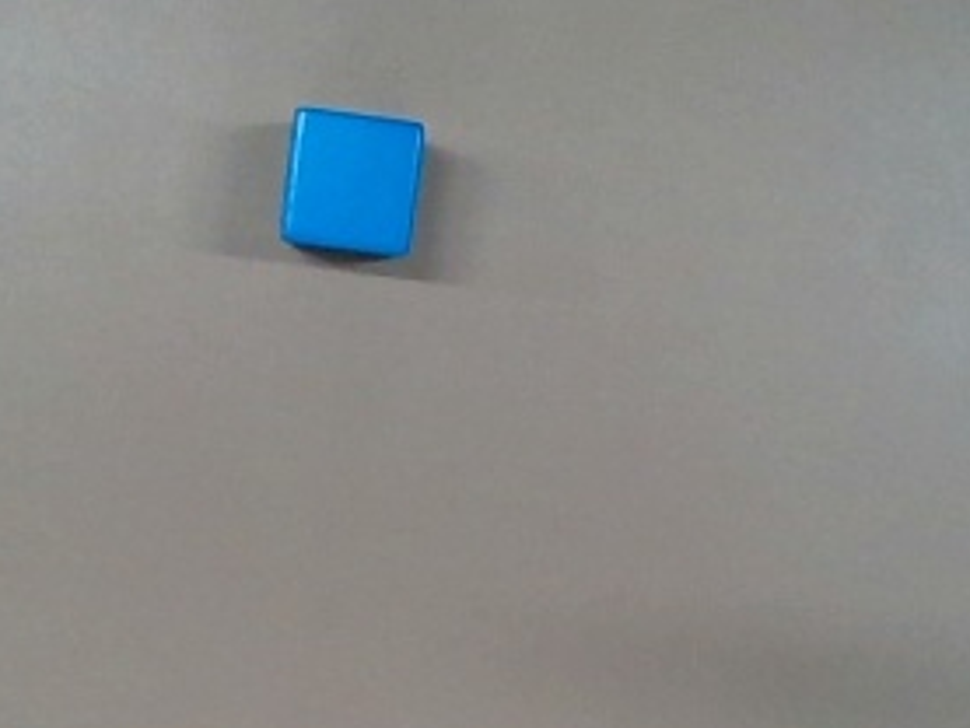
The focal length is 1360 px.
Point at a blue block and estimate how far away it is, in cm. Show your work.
Position in the image: (358, 166)
Edge pixels: (344, 250), (360, 118)
Size in the image = sqrt((360 - 344)^2 + (250 - 118)^2) = 133 px
Actual size ≈ 4.9 cm
Depth = focal length * actual size / size in the image = 1360 * 4.9 / 133 = 50.1 cm
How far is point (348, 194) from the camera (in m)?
0.507
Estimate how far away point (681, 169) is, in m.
0.556
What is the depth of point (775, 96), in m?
0.552
